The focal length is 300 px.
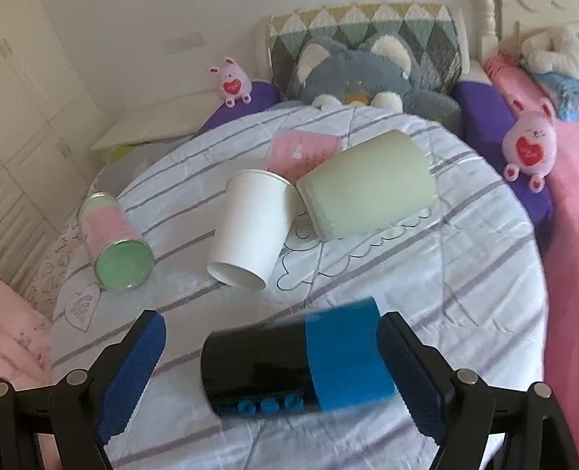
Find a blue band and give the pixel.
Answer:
(347, 359)

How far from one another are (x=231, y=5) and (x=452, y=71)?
0.92 meters

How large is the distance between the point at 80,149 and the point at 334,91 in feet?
5.66

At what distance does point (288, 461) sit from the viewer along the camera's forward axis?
157 millimetres

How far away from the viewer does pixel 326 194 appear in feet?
0.78

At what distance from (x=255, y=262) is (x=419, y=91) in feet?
2.62

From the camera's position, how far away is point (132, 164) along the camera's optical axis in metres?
1.13

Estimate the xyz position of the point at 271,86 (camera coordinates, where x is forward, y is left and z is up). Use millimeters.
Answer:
(989, 57, 527)

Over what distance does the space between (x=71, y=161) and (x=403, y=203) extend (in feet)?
6.79

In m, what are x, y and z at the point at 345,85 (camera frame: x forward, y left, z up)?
(0.809, -0.170, 0.438)

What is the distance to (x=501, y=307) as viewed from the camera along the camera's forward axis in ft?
0.62

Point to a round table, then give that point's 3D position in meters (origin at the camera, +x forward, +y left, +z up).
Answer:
(447, 292), at (0.213, -0.124, -0.044)

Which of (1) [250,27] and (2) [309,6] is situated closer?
(2) [309,6]

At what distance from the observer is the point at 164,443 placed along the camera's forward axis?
17.7 cm

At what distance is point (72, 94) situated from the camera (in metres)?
1.46

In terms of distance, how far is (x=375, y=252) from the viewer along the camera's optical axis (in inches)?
10.11

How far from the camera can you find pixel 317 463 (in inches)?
6.00

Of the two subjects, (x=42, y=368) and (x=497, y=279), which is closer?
(x=497, y=279)

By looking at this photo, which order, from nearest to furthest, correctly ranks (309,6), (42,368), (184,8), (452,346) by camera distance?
(452,346)
(42,368)
(309,6)
(184,8)
